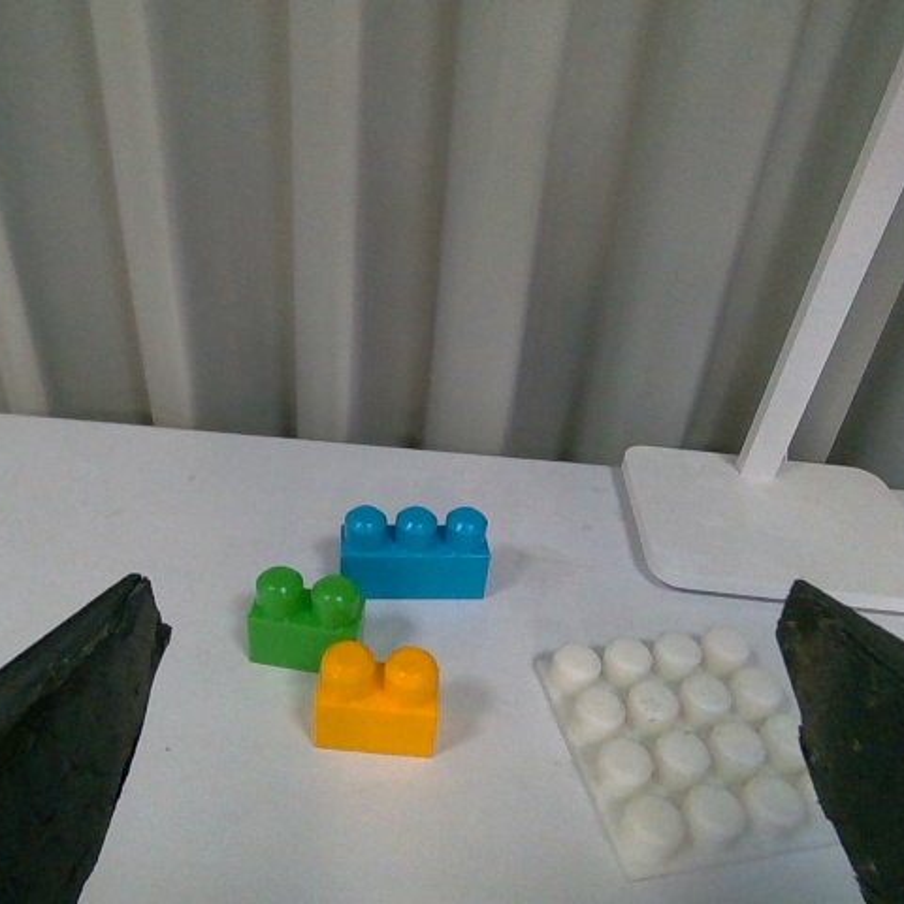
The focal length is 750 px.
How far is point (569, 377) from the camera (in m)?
0.690
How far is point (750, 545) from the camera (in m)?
0.552
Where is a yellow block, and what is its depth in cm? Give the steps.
Position in the image: (377, 707)
Edges: (316, 692), (440, 705)
Size in the image = √((440 − 316)² + (705 − 692)²) = 125 px
Actual size ≈ 6.4 cm
Distance from the camera = focal length × actual size / size in the image = 750 × 6.4 / 125 = 38.4 cm
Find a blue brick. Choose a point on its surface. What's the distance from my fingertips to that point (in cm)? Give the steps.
Where the fingertips would meet: at (466, 599), depth ≈ 10.2 cm
Blue brick: at (415, 556), depth ≈ 48.4 cm
Forward = object depth − fingertip depth = 48.4 − 10.2 = 38.2 cm
Right of the fingertips ≈ 0.6 cm
Down from the fingertips ≈ 4.2 cm
Straight-line distance = √(forward² + right² + down²) = √(38.2² + 0.6² + 4.2²) = 38.4 cm
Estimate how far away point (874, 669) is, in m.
0.080
